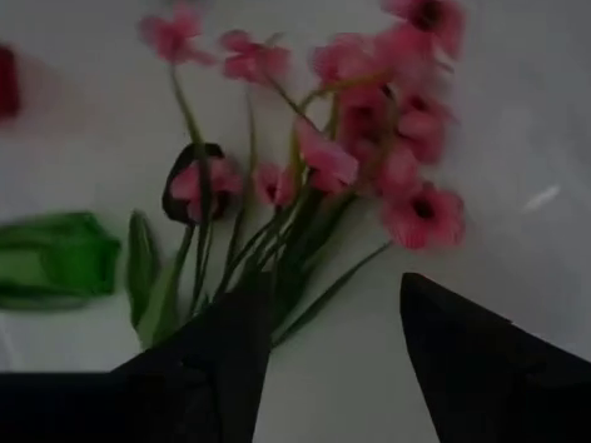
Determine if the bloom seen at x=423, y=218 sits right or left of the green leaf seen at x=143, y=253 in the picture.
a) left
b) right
b
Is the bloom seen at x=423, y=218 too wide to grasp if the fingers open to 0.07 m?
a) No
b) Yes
a
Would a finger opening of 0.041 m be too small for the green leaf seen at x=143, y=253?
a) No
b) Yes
a
